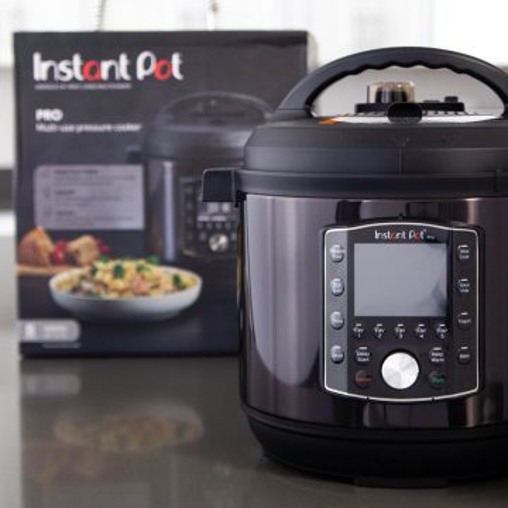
The direct distance between the instant pot product box at pixel [136, 184] and the cooker base at pixel [409, 450] works out to 2.1 ft.
Relative to the camera, the instant pot product box sits at a depth of 6.1 ft.
The distance from the camera to the cooker body is 4.5 ft.
From the lens, the cooker base is about 4.5 ft away.
In camera coordinates, the pressure cooker lid at pixel [402, 138] has a depth of 4.4 ft.
The spot at [387, 306] appears at a camera distance of 4.4 ft.
